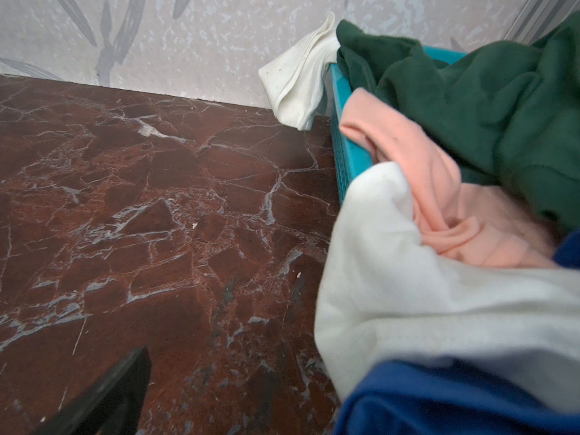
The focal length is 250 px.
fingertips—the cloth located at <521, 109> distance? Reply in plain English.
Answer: Distance is 7.6 in.
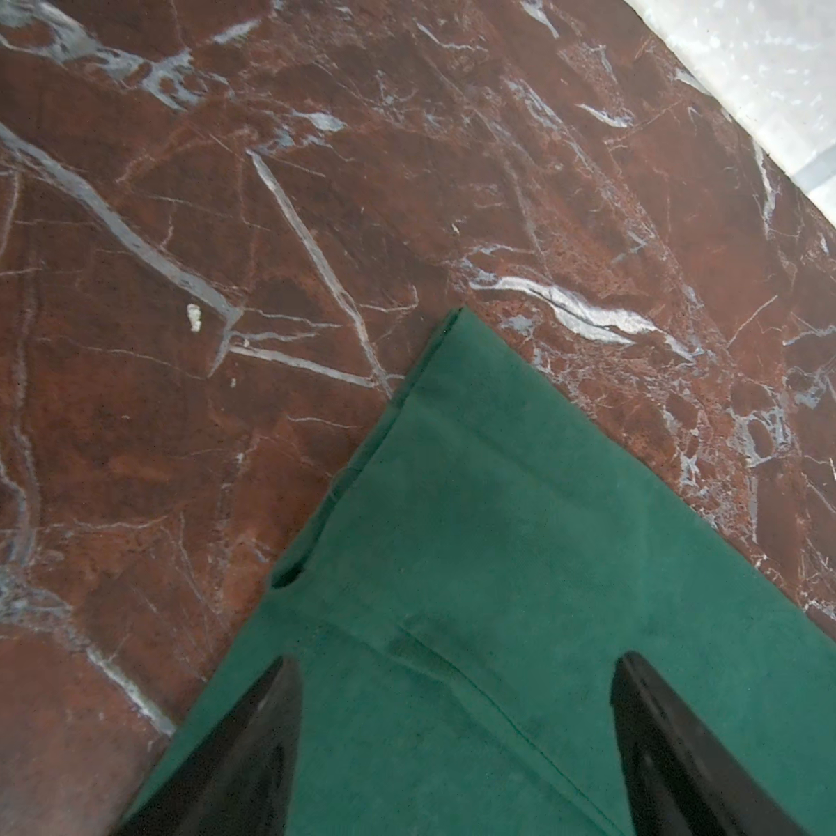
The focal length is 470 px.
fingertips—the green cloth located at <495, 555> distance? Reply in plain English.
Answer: Distance is 3.3 in.
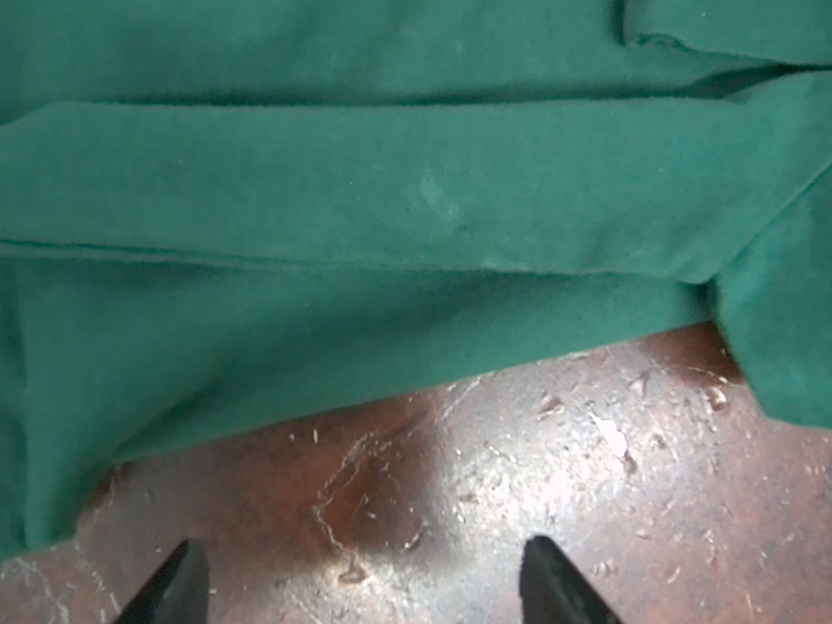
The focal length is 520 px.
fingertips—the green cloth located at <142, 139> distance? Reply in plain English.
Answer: Distance is 3.6 in.
